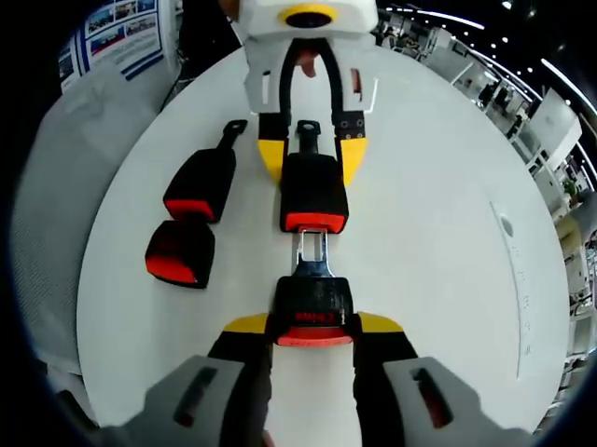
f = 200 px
<question>is point (164, 258) behind point (425, 125) depth-wise</question>
<answer>No.</answer>
<question>Need depth of point (463, 191) from the camera. Tell me briefly.</question>
<answer>20.8 centimeters or so.</answer>
<question>Distance from point (255, 185) to point (425, 125)? Tell me briefly.</question>
<answer>Estimated: 32.5 centimeters.</answer>
<question>Compute the depth of point (347, 237) in camera coordinates. Tell me briefly.</question>
<answer>16.1 centimeters, roughly.</answer>
<question>Is point (294, 363) more remote from the camera than point (255, 185)?</question>
<answer>No.</answer>
